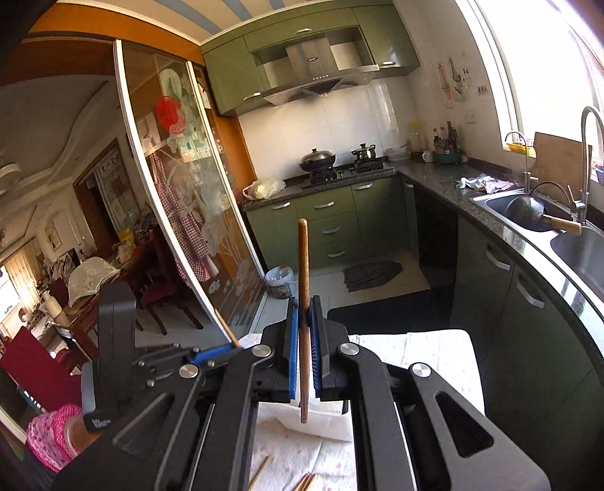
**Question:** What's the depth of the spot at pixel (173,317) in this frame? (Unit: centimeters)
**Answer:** 212.5cm.

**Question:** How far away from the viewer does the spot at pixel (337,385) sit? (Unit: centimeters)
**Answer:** 6.5cm.

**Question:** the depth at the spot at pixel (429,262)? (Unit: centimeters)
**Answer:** 136.9cm.

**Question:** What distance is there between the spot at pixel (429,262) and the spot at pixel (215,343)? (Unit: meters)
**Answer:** 1.667m.

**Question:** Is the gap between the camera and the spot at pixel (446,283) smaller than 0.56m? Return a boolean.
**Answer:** False

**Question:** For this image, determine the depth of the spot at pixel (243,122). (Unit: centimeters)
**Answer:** 204.0cm.

